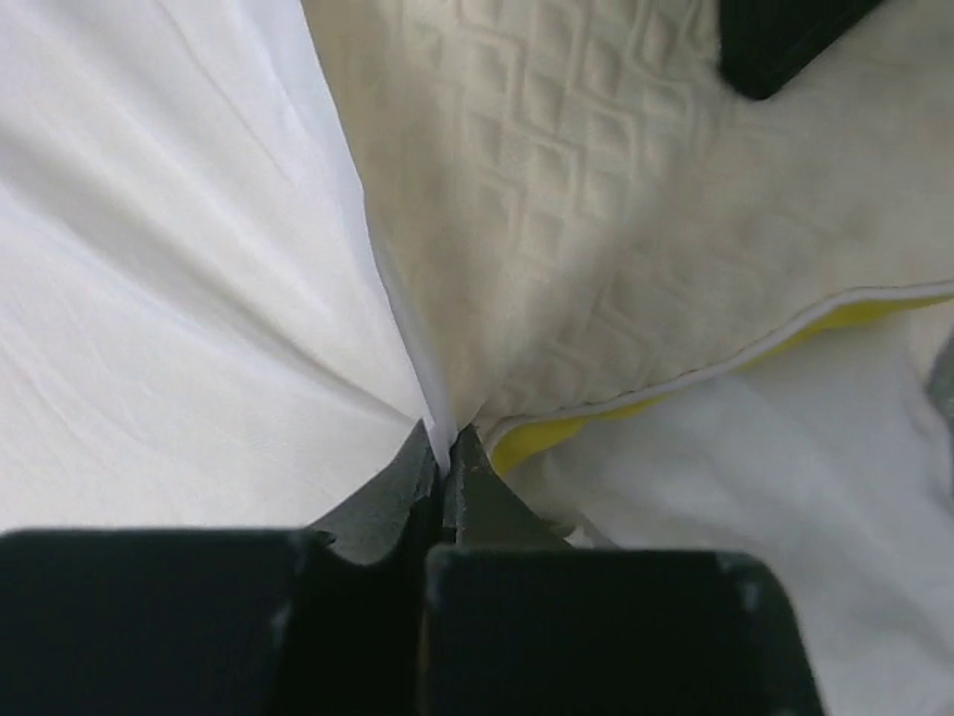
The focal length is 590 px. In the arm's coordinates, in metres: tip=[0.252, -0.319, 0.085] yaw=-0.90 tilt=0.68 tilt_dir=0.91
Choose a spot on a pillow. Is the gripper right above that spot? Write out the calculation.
Pillow: at (596, 224)
Going straight down, the gripper lands at: (460, 418)
Gap right in the picture ≈ 0.034 m
Gap up in the picture ≈ 0.052 m
Picture right, in the arm's axes = (cos(yaw), sin(yaw)) = (cos(-0.90), sin(-0.90)) = (0.622, -0.783)
Picture up, in the arm's axes = (-sin(yaw), cos(yaw)) = (0.783, 0.622)
Move = gap right · picture right + gap up · picture up = 0.034 · (0.622, -0.783) + 0.052 · (0.783, 0.622) = (0.062, 0.006) m
Goal = tip + move = (0.252, -0.319) + (0.062, 0.006) = (0.314, -0.313) m
Distance to move = √(0.062² + 0.006²) = 0.062 m
Lined up (within 0.02 m)? 0.062 ≥ 0.02, so no
